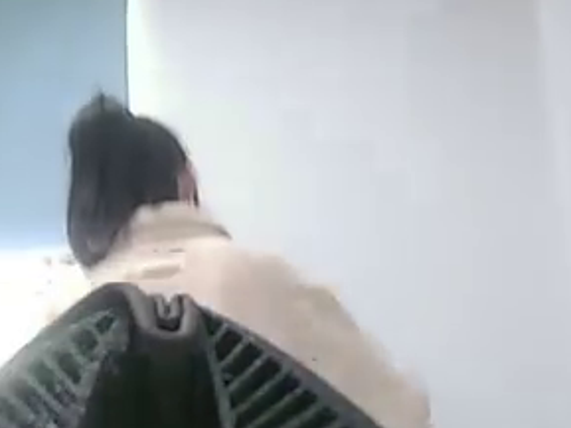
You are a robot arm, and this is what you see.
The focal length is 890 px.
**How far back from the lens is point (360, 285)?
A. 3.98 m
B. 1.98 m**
B

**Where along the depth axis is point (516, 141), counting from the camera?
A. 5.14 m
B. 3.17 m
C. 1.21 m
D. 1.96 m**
D

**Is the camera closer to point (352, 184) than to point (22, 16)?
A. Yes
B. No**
A

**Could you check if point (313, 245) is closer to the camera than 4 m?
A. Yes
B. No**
A

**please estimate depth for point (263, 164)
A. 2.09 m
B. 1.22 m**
A

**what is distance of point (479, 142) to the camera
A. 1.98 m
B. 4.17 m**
A

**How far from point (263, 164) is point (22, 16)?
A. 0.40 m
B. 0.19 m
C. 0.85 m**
C

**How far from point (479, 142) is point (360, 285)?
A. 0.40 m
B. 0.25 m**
A

